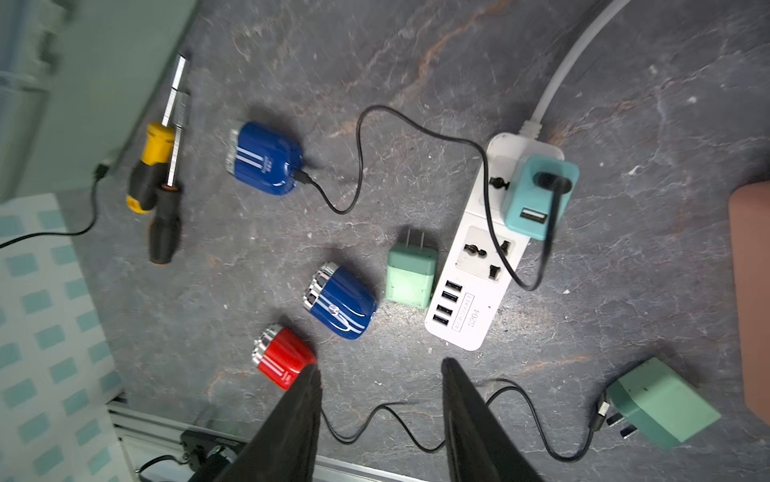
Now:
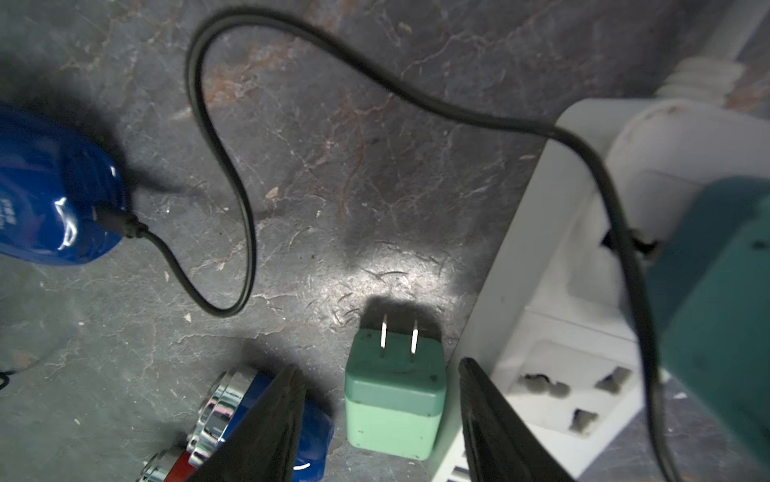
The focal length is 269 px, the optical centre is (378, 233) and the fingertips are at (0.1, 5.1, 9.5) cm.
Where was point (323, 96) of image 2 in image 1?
[392, 130]
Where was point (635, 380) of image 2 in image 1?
[512, 248]
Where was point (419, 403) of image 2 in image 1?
[422, 267]
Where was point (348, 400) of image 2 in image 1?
[388, 266]
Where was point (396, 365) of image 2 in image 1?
[413, 251]
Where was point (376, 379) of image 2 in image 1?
[403, 254]
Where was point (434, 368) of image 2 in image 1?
[430, 253]
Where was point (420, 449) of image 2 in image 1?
[421, 299]
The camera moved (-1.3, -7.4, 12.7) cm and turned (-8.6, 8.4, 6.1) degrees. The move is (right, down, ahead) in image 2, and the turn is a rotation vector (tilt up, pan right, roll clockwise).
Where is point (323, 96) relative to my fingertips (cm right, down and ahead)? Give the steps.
Match in image 1: (392, 130)
Lens distortion: small
Without the rotation = (392, 130) rotated by (8.6, -8.4, -6.1) degrees = (338, 81)
Shift in x = 338 − 323 = 15 px
Pixels from centre = 338 − 378 = -40 px
Depth = (focal length × move right − pixels from centre × move ahead) ÷ shift = (269 × (-1.3) − (-40) × 12.7) ÷ 15 = (-349.7 − (-508)) ÷ 15 = 158.3 ÷ 15 = 10.6 cm
Right of the camera ≈ -2.1 cm
Down from the camera ≈ -5.0 cm
Offset = (right, down, depth) − fingertips = (-2.1, -5.0, 10.6) − (0.1, 5.1, 9.5) = (-2.2, -10.1, 1.1) cm
Between the fingers? no
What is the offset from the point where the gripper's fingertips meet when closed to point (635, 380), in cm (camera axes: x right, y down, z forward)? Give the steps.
Match in image 1: (512, 248)
Lens distortion: small
Without the rotation = (512, 248) rotated by (8.6, -8.4, -6.1) degrees = (465, 196)
Shift in y = 196 − 380 = -184 px
Pixels from centre = 196 − 233 = -37 px
Depth = (focal length × move down − pixels from centre × move ahead) ÷ shift = (269 × (-7.4) − (-37) × 12.7) ÷ (-184) = (-1990.6 − (-469.9)) ÷ (-184) = -1520.7 ÷ (-184) = 8.3 cm
Right of the camera ≈ 7.9 cm
Down from the camera ≈ 4.2 cm
Offset = (right, down, depth) − fingertips = (7.9, 4.2, 8.3) − (0.1, 5.1, 9.5) = (7.8, -0.9, -1.2) cm
Between the fingers? no
